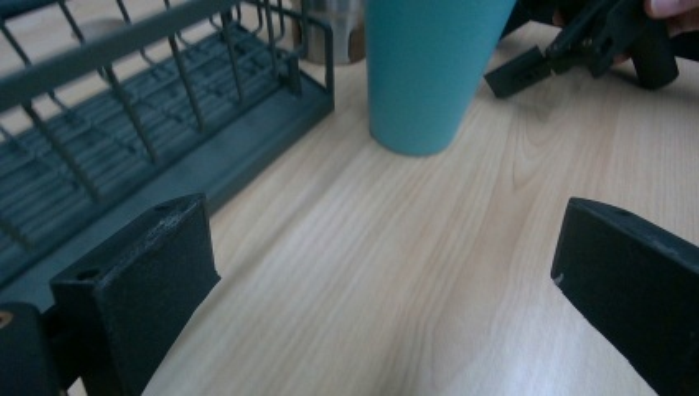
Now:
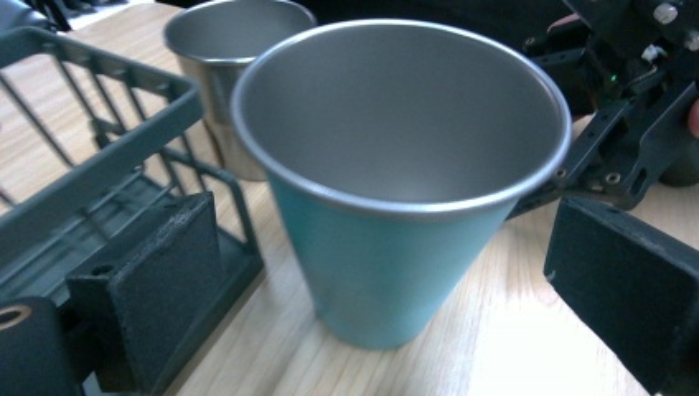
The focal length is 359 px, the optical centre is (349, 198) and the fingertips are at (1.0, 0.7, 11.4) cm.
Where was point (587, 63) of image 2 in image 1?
out of view
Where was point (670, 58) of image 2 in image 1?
out of view
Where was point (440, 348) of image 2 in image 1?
[457, 159]
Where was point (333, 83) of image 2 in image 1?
out of view
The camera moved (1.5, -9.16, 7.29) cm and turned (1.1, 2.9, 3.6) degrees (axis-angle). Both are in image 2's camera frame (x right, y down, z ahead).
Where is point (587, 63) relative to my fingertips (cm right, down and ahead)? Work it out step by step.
Same point in image 1: out of view, so can't triangulate
Estimated depth ~ 18.8 cm
Right of the camera = (x - centre x) * depth / focal length = (587 - 349) * 18.8 / 359 = 12.5 cm
Down from the camera = (y - centre y) * depth / focal length = (63 - 198) * 18.8 / 359 = -7.1 cm
Offset = (right, down, depth) - fingertips = (12.5, -7.1, 18.8) - (1.0, 0.7, 11.4) = (11.5, -7.8, 7.4) cm
If I closed now, would that point be between the fingertips? no
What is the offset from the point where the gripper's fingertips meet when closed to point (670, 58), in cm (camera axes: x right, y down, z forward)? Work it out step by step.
Same point in image 1: out of view, so can't triangulate
Estimated depth ~ 15.5 cm
Right of the camera ~ 14.0 cm
Down from the camera ~ -6.1 cm
Offset = (right, down, depth) - fingertips = (14.0, -6.1, 15.5) - (1.0, 0.7, 11.4) = (13.0, -6.8, 4.1) cm
If I closed now, would that point be between the fingertips? no
